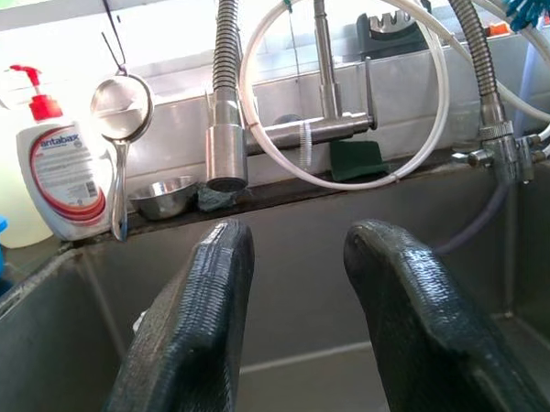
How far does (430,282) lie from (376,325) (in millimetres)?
22

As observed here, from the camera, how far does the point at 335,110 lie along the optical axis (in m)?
0.42

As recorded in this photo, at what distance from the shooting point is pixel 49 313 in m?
0.34

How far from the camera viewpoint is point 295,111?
0.45 meters

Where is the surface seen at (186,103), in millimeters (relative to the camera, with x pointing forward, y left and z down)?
(449, 109, -126)

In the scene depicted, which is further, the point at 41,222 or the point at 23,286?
the point at 41,222

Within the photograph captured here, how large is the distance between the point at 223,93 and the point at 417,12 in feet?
0.87

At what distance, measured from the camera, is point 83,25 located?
1.430ft

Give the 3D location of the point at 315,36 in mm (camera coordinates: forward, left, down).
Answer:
(399, -45, -187)

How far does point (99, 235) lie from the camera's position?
42.1cm

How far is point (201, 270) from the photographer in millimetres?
68

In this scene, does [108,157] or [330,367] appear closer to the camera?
[108,157]

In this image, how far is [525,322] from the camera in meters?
0.46

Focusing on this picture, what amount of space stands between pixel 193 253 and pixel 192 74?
48.4 centimetres

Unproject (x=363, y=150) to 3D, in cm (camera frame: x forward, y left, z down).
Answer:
(46.2, -11.2, -7.1)

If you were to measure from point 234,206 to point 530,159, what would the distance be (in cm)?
29.5

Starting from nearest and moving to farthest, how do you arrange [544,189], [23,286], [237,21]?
1. [237,21]
2. [23,286]
3. [544,189]

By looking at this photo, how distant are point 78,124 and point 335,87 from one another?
29.0cm

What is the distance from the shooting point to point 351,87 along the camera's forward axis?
432 mm

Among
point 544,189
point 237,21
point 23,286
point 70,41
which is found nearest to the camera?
point 237,21

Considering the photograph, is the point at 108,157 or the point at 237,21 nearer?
the point at 237,21

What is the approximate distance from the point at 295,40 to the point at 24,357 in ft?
1.39

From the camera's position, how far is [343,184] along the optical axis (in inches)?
16.14
